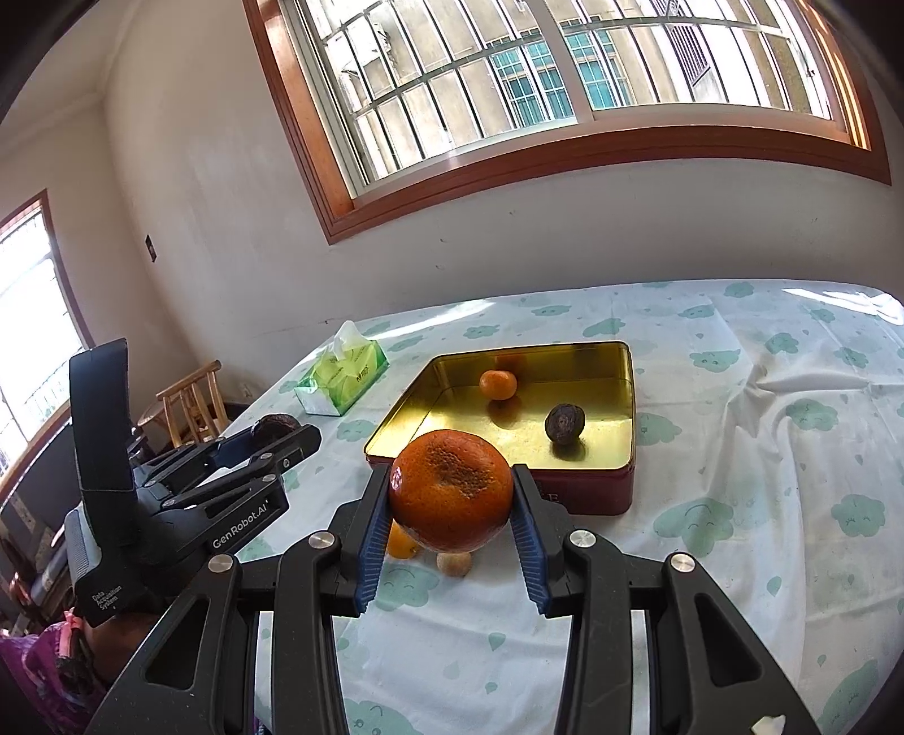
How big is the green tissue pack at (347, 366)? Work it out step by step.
Actual size ~ 15.2 cm
Edge pixels: (309, 413), (370, 339)
Apparent size = sqrt((370 - 309)**2 + (413 - 339)**2) = 96 px
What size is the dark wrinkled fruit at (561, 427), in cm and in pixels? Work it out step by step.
Actual size ~ 3.9 cm
Edge pixels: (554, 443), (574, 404)
Apparent size = sqrt((574 - 554)**2 + (443 - 404)**2) = 44 px
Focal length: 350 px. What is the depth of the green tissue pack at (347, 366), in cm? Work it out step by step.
Distance = focal length * actual size / apparent size = 350 * 15.2 / 96 = 55.4 cm
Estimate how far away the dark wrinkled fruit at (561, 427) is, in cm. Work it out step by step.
Distance = focal length * actual size / apparent size = 350 * 3.9 / 44 = 31.0 cm
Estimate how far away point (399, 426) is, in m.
0.37
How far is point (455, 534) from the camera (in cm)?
9.7
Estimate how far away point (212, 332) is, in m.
1.74
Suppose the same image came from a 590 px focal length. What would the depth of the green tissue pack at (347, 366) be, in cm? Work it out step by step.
Distance = focal length * actual size / apparent size = 590 * 15.2 / 96 = 93.4 cm
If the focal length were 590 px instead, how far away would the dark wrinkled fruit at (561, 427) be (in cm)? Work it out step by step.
Distance = focal length * actual size / apparent size = 590 * 3.9 / 44 = 52.3 cm
